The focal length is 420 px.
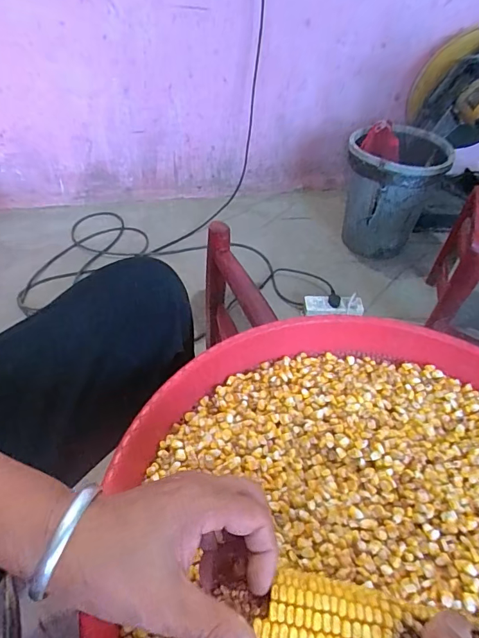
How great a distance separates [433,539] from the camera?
35.9 centimetres

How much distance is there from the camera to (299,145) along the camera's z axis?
1.440 meters

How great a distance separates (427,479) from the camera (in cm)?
39.0

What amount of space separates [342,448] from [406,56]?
1373 millimetres

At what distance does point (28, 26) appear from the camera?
1.045m

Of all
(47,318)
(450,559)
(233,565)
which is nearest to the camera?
(233,565)

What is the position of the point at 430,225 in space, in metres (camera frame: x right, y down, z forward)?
(0.616, -0.301, 1.369)

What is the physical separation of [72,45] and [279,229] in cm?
75.0

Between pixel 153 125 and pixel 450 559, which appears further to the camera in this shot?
pixel 153 125

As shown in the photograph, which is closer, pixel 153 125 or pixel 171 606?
pixel 171 606

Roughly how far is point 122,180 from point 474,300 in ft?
3.651

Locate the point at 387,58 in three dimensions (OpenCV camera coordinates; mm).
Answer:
(458, -807, 1315)

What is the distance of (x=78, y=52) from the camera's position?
1114 millimetres

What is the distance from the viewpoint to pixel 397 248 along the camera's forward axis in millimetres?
1246

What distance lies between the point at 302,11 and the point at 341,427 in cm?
122.1

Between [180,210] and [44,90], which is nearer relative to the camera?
[44,90]

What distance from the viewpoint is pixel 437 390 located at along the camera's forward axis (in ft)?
1.554

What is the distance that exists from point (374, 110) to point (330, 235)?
0.445 m

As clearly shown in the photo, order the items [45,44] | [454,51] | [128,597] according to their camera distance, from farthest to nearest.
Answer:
[454,51], [45,44], [128,597]

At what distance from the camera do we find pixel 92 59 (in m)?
1.136

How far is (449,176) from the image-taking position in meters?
1.471

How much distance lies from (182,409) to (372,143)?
3.352 feet

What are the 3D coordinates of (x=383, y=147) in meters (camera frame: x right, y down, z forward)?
(0.386, -0.460, 1.141)
